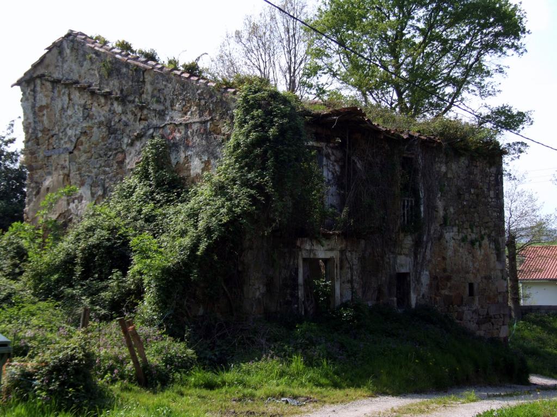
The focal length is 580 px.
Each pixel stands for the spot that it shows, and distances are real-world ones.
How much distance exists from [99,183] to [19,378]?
772 centimetres

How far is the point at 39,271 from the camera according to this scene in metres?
12.1

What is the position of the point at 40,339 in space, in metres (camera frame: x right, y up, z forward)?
(-3.37, -1.86, 8.24)

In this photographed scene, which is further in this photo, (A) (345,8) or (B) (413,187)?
(A) (345,8)

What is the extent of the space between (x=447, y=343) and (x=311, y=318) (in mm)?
3257

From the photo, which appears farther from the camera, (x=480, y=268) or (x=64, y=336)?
(x=480, y=268)

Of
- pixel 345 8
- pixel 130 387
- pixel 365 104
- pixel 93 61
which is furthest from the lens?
pixel 345 8

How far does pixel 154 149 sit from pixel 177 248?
11.2 ft

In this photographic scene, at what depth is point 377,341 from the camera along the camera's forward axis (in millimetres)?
11328

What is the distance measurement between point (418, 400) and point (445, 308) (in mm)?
6149

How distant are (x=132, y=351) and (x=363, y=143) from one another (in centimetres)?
745

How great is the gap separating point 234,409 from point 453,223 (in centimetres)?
965

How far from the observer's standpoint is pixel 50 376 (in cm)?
712

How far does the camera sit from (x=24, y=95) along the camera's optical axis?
15375mm

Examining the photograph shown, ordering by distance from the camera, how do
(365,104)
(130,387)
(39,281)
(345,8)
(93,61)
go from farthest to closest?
(345,8)
(365,104)
(93,61)
(39,281)
(130,387)

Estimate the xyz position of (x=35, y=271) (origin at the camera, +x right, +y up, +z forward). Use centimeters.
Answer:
(-507, -132, 1211)

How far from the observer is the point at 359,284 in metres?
13.1

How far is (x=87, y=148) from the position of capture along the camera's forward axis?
14430mm

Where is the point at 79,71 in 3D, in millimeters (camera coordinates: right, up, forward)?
(-4992, 3435, 14602)

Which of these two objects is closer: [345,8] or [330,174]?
[330,174]

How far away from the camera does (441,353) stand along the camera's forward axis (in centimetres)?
1209

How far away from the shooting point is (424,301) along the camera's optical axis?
14602mm

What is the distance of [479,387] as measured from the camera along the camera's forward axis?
477 inches
